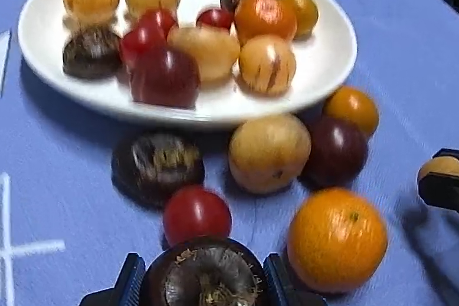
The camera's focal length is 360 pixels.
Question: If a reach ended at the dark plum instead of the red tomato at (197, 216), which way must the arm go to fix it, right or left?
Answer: Left.

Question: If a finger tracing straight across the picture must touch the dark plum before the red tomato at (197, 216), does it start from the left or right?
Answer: Right.

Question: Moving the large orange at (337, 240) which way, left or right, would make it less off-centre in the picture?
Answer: Left.

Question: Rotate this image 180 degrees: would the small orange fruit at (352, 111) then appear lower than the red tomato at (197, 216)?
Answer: Yes.

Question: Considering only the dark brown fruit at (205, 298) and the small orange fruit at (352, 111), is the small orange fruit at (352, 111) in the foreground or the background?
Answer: The background.

